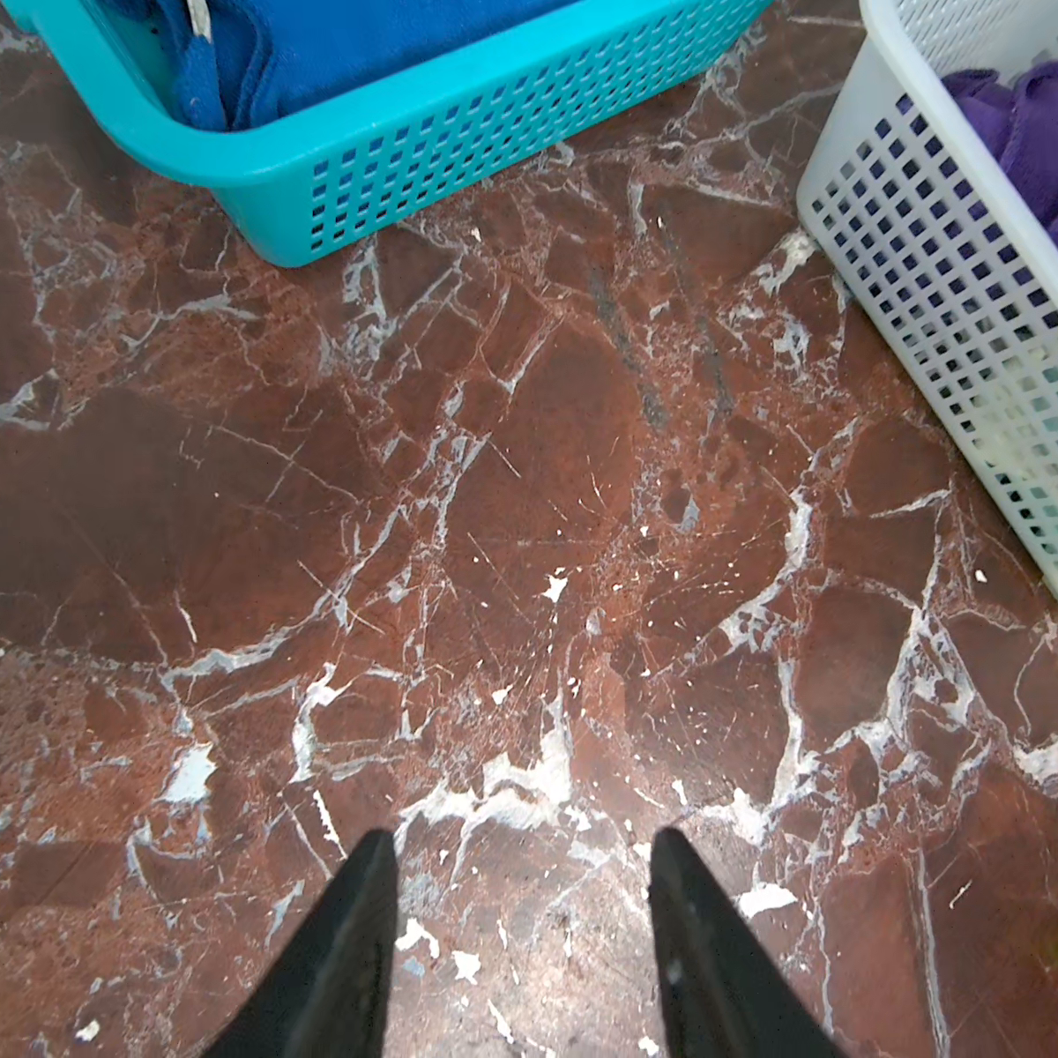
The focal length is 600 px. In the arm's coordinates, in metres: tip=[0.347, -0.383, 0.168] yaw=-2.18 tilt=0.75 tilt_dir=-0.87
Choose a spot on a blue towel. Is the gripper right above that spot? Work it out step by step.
Blue towel: pixel (290, 53)
Where the gripper would land: (429, 763)
Gap right in the image: about -0.074 m
Gap up in the image: about 0.286 m
Image right, in the arm's axes = (cos(yaw), sin(yaw)) = (cos(-2.18), sin(-2.18)) = (-0.572, -0.820)
Image up, in the arm's axes = (-sin(yaw), cos(yaw)) = (0.820, -0.572)
Move = gap right * image right + gap up * image up = -0.074 * (-0.572, -0.820) + 0.286 * (0.820, -0.572) = (0.277, -0.103) m
Goal = tip + move = (0.347, -0.383) + (0.277, -0.103) = (0.624, -0.486) m
Distance to move = sqrt(0.277^2 + (-0.103)^2) = 0.296 m
Lined up (within 0.02 m)? 0.296 >= 0.02, so no
